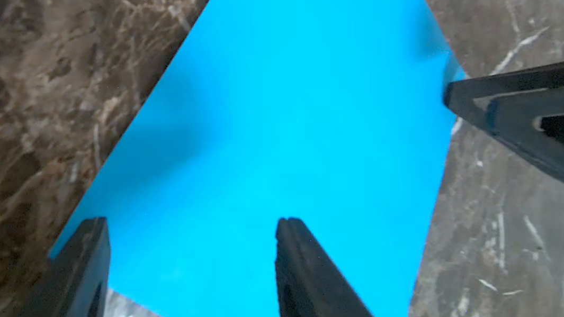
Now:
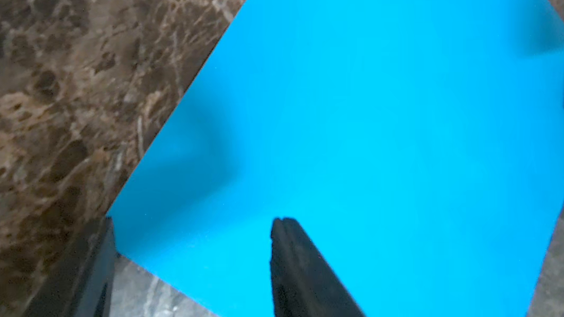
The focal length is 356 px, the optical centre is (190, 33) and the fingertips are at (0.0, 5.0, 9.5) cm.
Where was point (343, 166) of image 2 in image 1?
[283, 162]
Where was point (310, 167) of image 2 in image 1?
[255, 165]
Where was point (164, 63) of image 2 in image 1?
[121, 69]
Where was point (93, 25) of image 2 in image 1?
[48, 29]
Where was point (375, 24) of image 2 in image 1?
[309, 31]
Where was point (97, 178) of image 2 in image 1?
[51, 192]
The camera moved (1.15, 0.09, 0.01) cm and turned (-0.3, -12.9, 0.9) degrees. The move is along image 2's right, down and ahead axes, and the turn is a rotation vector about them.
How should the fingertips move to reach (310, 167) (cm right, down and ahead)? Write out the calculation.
In image 1: (255, 165)
Lens distortion: small
Corrected for the turn = (255, 165) rotated by (0.3, 12.9, -0.9) degrees = (345, 170)
Disparity in x = 345 - 310 = 35 px
Pixels from centre = 345 - 190 = 155 px
Depth = (focal length * move right - pixels from centre * move ahead) / disparity = (356 * 1.15 - 155 * 0.01) / 35 = (409.4 - 1.55) / 35 = 407.85 / 35 = 11.7 cm
Right of the camera ~ 3.9 cm
Down from the camera ~ 4.1 cm
Offset = (right, down, depth) - fingertips = (3.9, 4.1, 11.7) - (0.0, 5.0, 9.5) = (3.9, -0.9, 2.2) cm
If I closed now, would that point be between the fingertips? no
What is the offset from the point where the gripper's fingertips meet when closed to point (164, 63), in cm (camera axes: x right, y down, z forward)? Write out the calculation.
In image 1: (121, 69)
Lens distortion: small
Corrected for the turn = (121, 69) rotated by (0.3, 12.9, -0.9) degrees = (203, 67)
Disparity in x = 203 - 164 = 39 px
Pixels from centre = 203 - 190 = 13 px
Depth = (focal length * move right - pixels from centre * move ahead) / disparity = (356 * 1.15 - 13 * 0.01) / 39 = (409.4 - 0.13) / 39 = 409.27 / 39 = 10.5 cm
Right of the camera = (x - centre x) * depth / focal length = (164 - 190) * 10.5 / 356 = -0.8 cm
Down from the camera = (y - centre y) * depth / focal length = (63 - 33) * 10.5 / 356 = 0.9 cm
Offset = (right, down, depth) - fingertips = (-0.8, 0.9, 10.5) - (0.0, 5.0, 9.5) = (-0.8, -4.1, 1.0) cm
If I closed now, would that point be between the fingertips? no
